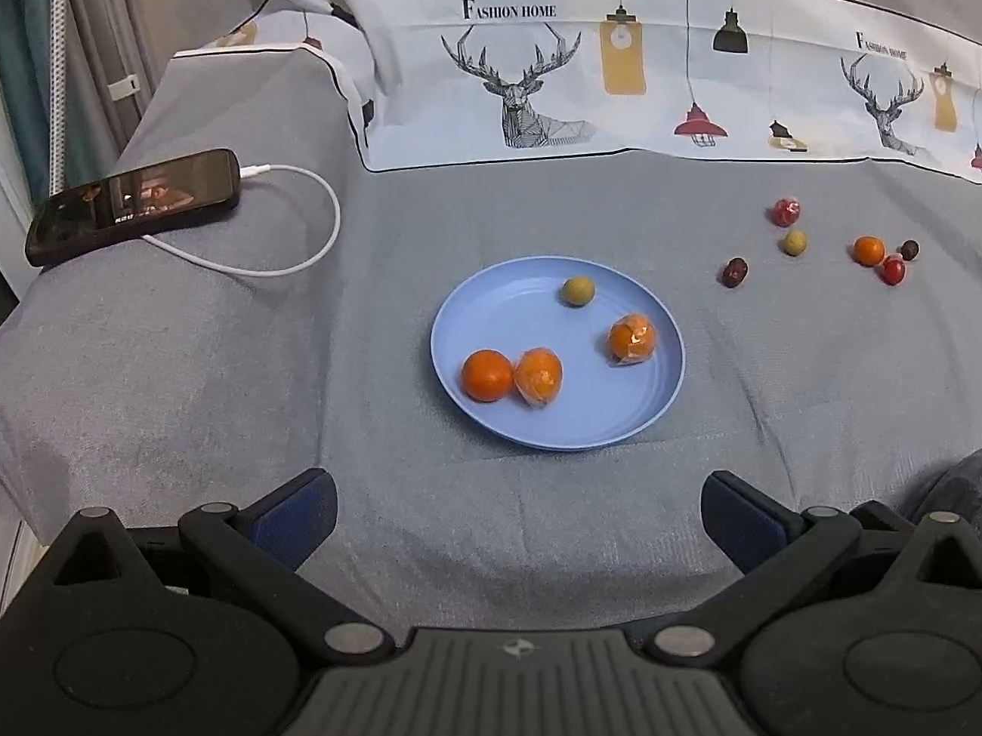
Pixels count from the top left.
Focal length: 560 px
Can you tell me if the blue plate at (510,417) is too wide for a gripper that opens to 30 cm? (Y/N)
N.

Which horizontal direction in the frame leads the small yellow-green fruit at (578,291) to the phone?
left

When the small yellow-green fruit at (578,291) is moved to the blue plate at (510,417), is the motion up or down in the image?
down

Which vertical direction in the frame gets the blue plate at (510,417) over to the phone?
up

